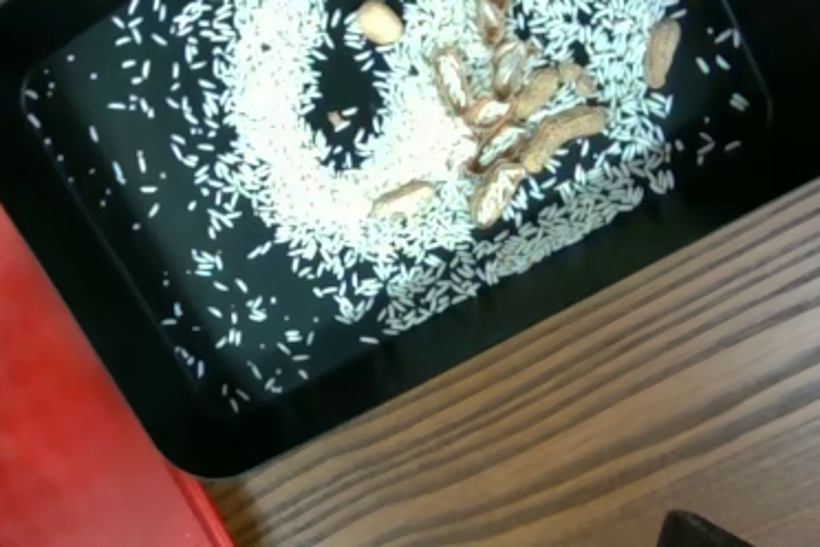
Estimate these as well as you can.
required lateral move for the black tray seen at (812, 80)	right
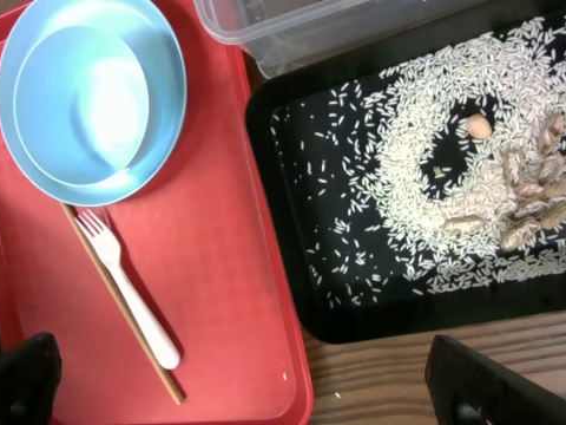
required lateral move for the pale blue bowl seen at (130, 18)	left
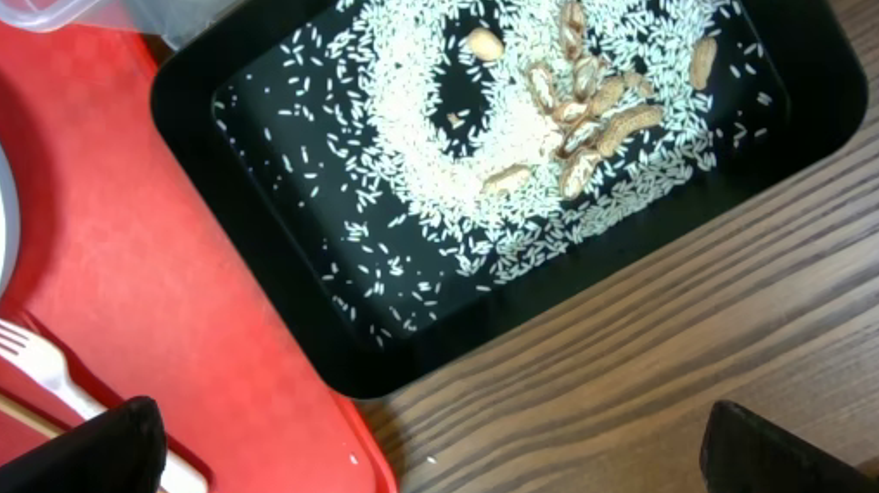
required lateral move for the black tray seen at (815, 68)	right
